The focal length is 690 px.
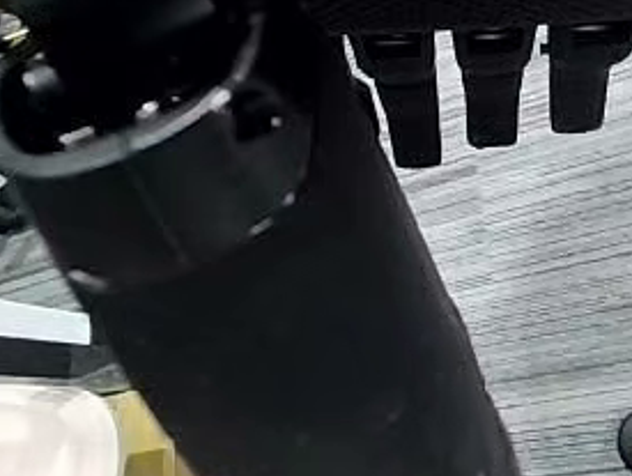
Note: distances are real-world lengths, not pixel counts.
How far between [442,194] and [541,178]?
0.11 meters

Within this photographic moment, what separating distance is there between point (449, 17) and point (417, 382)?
0.165ft

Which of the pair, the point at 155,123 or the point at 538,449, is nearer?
the point at 155,123

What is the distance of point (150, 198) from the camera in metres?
0.07

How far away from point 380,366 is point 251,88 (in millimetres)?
42

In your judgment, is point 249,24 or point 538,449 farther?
point 538,449

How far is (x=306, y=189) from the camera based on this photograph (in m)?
0.08

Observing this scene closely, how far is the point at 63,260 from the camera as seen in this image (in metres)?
0.08

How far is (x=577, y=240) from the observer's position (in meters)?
0.64

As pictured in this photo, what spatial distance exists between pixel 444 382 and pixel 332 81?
0.05 m

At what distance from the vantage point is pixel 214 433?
95 millimetres

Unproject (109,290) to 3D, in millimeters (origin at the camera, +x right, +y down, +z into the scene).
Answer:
(-23, 6, 82)

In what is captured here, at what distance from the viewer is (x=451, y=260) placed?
0.70m

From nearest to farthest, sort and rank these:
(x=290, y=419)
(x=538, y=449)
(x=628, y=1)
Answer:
(x=628, y=1), (x=290, y=419), (x=538, y=449)

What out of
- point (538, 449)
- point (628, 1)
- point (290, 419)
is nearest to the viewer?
point (628, 1)

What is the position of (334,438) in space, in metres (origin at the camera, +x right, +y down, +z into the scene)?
(0.003, 0.027, 0.095)

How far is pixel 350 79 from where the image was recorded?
84 mm

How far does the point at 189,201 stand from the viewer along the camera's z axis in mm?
73

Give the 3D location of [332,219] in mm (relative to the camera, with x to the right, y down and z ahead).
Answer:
(2, -2, 83)

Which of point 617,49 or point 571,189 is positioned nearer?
point 617,49

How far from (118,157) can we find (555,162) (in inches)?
25.62

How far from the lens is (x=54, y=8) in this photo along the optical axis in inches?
2.67
